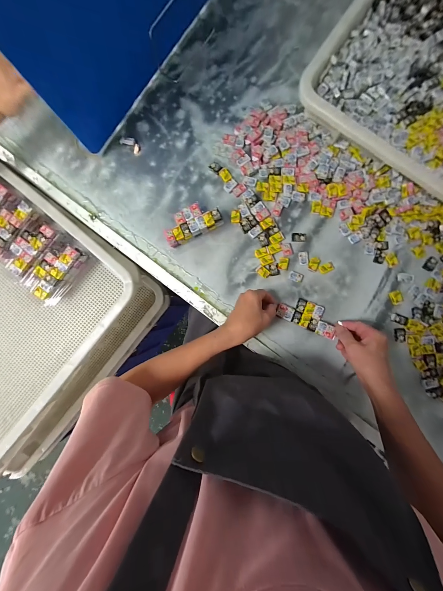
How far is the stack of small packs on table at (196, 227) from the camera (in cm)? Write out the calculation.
Endpoints: (165, 237), (219, 211)
Actual size ≈ 12.3 cm
Size in the image = √((219 − 165)² + (237 − 211)²) = 60 px
Focal length ≈ 220 px
Distance = focal length × actual size / size in the image = 220 × 12.3 / 60 = 45.1 cm
